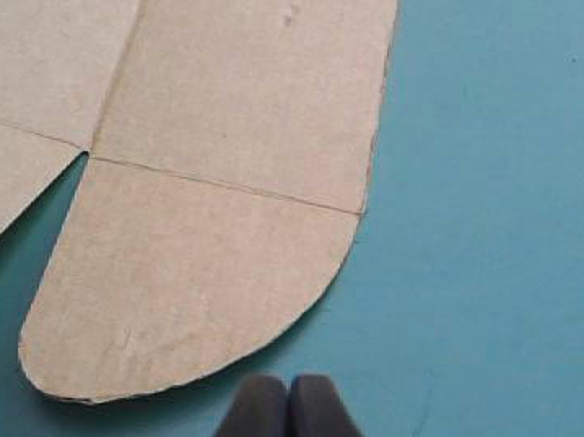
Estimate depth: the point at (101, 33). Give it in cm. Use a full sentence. By my estimate, the point at (101, 33) is 30.3 centimeters from the camera.
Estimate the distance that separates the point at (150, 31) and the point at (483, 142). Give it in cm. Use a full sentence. The distance of the point at (150, 31) from the point at (483, 142) is about 13.3 centimeters.
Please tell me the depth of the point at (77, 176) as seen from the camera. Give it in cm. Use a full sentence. Measured from the camera, the point at (77, 176) is 27.4 centimeters away.
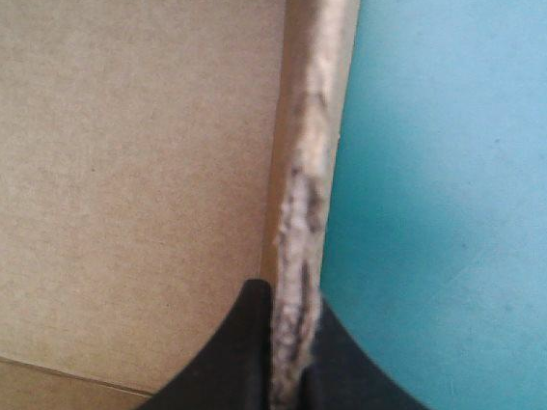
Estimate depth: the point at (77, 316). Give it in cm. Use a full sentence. By my estimate, the point at (77, 316) is 20.6 centimeters from the camera.
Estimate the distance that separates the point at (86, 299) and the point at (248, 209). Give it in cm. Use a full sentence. The distance of the point at (86, 299) from the point at (248, 209) is about 8.1 centimeters.
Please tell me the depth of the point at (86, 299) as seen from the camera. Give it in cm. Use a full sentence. Measured from the camera, the point at (86, 299) is 20.4 centimeters away.
